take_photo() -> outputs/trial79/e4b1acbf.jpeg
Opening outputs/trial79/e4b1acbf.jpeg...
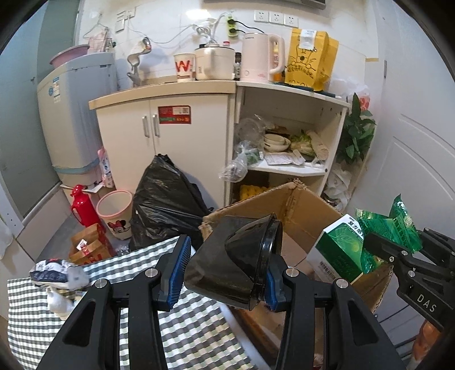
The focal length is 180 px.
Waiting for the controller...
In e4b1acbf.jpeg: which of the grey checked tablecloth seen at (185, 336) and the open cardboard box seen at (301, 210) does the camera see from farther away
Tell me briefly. The open cardboard box lies farther out.
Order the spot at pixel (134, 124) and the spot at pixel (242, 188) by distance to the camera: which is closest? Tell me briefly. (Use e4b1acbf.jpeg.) The spot at pixel (134, 124) sits closer.
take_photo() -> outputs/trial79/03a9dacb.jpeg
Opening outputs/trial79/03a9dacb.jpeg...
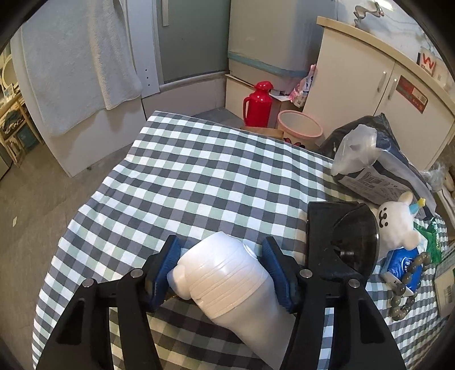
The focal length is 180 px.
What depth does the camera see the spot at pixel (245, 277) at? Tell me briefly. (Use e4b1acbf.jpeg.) It's about 8.5 cm away.
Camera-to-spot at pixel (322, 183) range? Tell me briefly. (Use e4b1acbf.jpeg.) The depth is 79.4 cm.
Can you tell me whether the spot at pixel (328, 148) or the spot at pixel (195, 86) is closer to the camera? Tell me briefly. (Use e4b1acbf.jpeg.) Pretty sure it's the spot at pixel (195, 86).
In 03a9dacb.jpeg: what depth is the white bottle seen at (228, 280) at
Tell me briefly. 7.2 cm or so.
